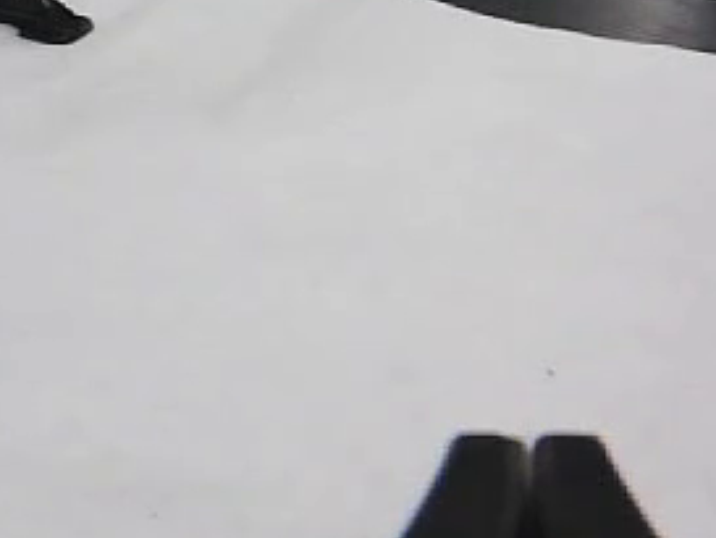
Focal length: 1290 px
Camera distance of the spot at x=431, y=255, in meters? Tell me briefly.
From the viewpoint of this photo, the spot at x=431, y=255 is 0.405 meters away.
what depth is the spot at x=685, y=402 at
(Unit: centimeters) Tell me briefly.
The distance between the lens and the spot at x=685, y=402 is 35.1 centimeters.
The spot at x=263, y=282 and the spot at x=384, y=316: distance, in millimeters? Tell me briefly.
The estimated distance from the spot at x=384, y=316 to the spot at x=263, y=282 is 39 millimeters.
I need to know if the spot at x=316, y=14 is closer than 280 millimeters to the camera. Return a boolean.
false
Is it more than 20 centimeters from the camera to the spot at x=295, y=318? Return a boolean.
true
